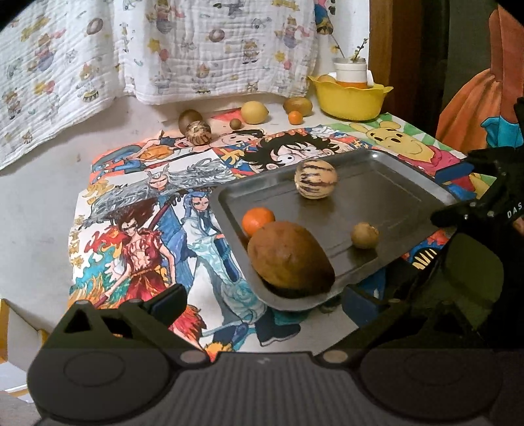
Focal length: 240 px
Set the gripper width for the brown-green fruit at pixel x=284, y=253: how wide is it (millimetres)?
49
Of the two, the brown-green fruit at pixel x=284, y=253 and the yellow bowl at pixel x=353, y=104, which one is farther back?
yellow bowl
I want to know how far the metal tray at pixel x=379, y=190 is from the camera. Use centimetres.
31.3
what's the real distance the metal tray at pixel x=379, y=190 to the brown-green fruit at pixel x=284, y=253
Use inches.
8.4
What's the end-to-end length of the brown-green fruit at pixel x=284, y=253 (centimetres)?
7.2
